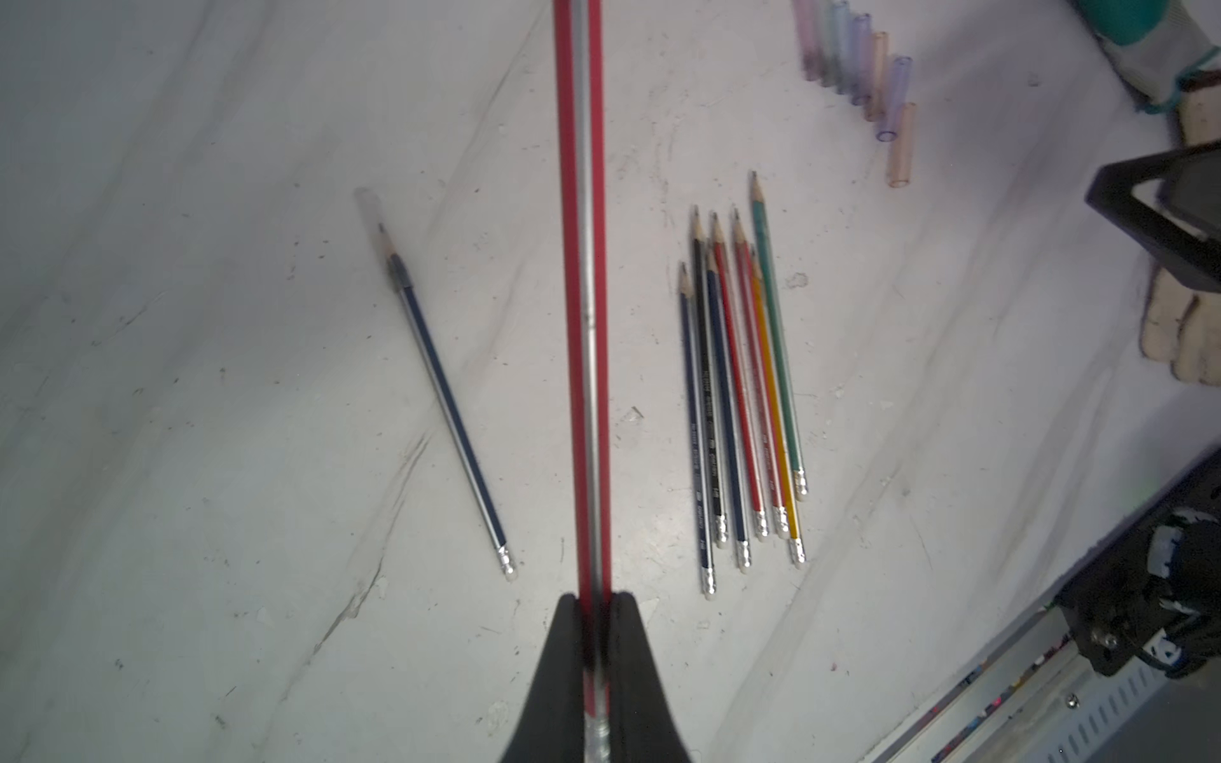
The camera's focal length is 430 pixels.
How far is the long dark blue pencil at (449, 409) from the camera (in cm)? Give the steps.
Actual size ≈ 18.8 cm
Endpoints: (382, 224), (512, 579)
Size in the image = sqrt((512 - 382)^2 + (579 - 224)^2) = 378 px
Depth = focal length * actual size / size in the image = 430 * 18.8 / 378 = 21.4 cm
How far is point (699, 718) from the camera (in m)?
0.262
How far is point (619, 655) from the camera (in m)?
0.075
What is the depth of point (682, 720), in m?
0.260
